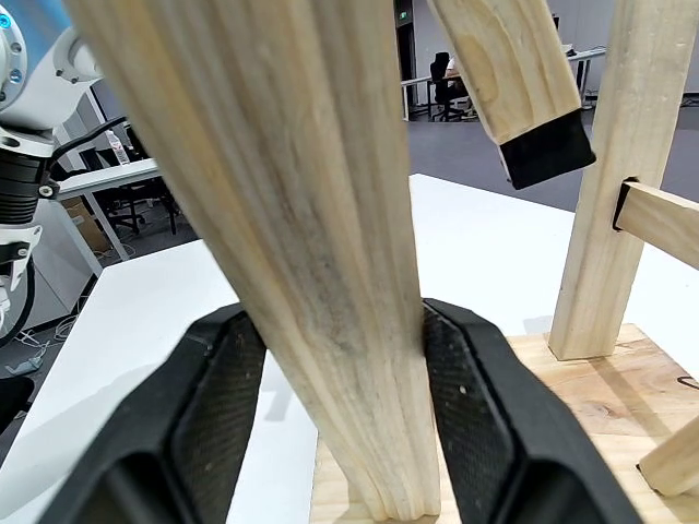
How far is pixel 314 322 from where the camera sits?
0.251ft

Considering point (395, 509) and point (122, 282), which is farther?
point (122, 282)

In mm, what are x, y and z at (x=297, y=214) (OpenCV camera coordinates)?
(-10, -13, 62)

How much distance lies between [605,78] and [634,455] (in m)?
0.203

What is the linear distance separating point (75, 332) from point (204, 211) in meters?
0.495

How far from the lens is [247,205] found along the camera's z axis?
61mm

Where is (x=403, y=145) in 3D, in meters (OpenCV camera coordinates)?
(0.010, -0.026, 0.062)

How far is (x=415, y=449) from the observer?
115mm

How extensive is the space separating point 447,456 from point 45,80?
24.4 cm

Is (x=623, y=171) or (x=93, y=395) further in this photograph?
(x=93, y=395)

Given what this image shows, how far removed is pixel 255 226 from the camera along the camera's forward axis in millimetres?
63

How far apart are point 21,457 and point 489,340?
38.3 centimetres

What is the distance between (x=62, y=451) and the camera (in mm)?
266

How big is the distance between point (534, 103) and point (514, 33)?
0.027 meters

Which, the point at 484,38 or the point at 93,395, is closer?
the point at 484,38

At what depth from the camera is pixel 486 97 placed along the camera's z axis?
14.1 cm

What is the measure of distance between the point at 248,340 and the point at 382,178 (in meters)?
0.049

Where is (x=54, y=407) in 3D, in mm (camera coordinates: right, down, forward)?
(-280, 120, 313)

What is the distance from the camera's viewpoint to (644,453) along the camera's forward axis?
18.0cm

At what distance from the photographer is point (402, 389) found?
9.3cm

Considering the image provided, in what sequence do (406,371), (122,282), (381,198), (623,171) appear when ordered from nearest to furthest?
(381,198) → (406,371) → (623,171) → (122,282)

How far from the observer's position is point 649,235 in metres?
0.171

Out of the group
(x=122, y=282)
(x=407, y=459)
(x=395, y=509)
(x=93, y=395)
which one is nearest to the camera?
(x=407, y=459)
